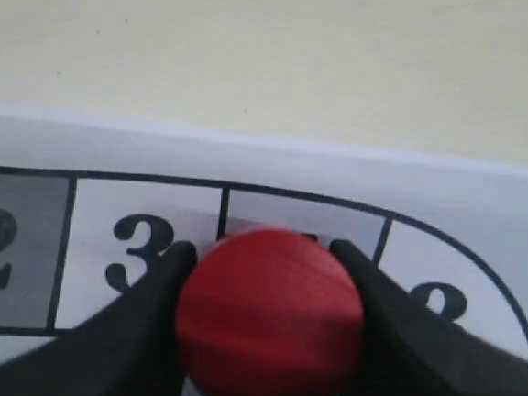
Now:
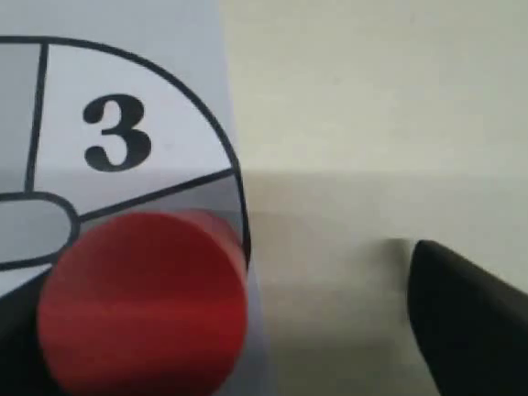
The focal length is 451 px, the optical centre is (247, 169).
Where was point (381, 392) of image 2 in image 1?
out of view
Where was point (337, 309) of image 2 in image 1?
out of view
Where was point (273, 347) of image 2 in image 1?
out of view
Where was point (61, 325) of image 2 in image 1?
on the gripper
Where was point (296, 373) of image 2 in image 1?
out of view
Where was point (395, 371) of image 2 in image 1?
out of view
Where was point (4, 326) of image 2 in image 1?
on the gripper
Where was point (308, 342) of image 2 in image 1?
out of view
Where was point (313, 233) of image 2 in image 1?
out of view
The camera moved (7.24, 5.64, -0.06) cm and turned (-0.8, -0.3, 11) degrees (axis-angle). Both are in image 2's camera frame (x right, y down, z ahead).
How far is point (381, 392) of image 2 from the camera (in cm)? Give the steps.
In image 1: out of view, so can't triangulate
Depth ≈ 12.6 cm
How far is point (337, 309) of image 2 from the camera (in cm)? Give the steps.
In image 1: out of view, so can't triangulate
Depth ≈ 12.9 cm
